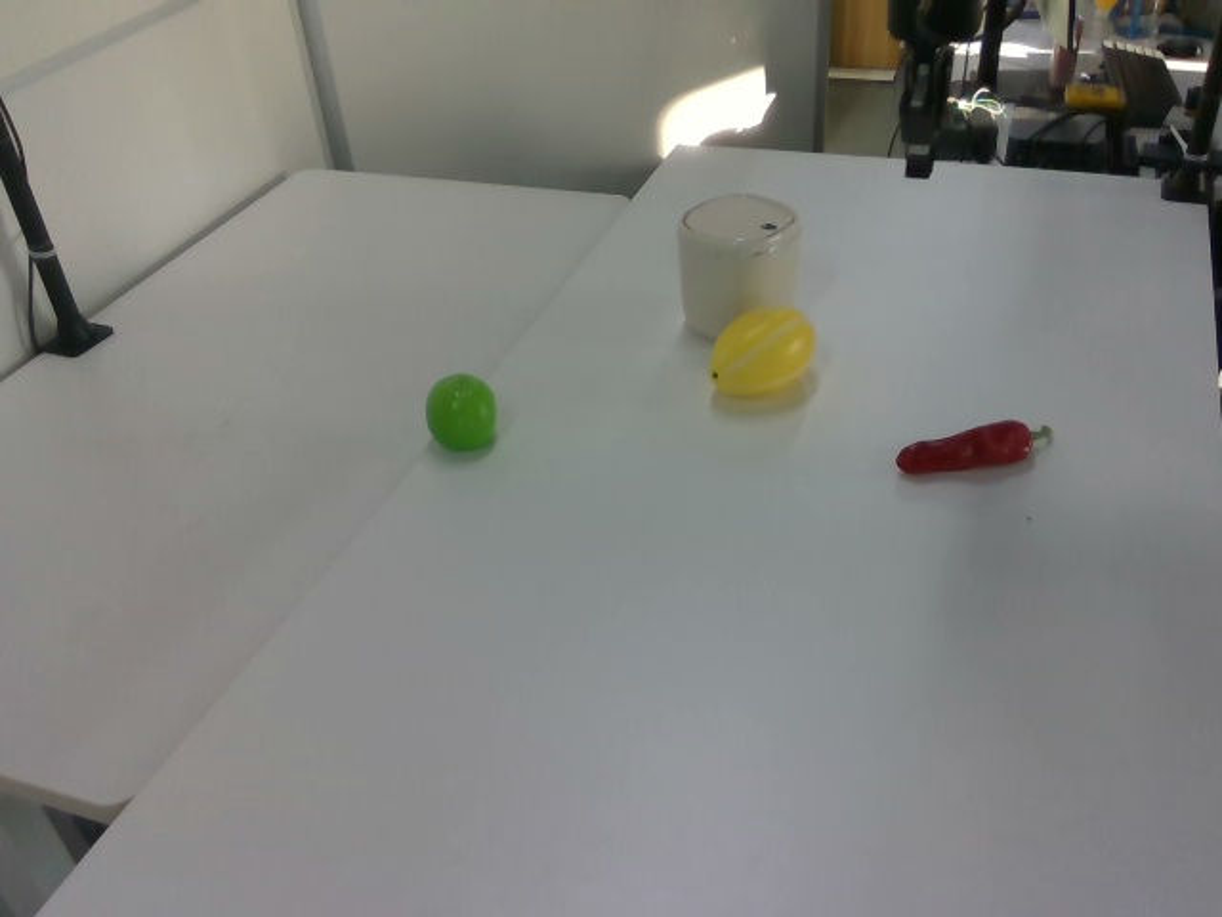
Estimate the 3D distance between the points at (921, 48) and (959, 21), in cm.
3.4
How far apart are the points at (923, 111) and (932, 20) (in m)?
0.07
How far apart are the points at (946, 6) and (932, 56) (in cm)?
4.0
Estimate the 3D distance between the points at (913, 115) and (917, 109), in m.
0.009
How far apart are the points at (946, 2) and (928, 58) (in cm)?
4.4
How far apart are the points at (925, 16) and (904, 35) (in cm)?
2.4
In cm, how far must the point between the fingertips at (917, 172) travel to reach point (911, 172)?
1.6
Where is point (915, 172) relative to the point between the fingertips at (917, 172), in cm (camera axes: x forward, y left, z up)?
-1.5, 0.6, -0.4
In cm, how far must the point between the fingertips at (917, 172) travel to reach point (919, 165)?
2.2
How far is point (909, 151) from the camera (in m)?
1.01
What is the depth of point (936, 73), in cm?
94.3
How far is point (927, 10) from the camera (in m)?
0.91
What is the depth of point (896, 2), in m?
0.92
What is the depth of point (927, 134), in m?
0.97
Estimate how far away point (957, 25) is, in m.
0.92
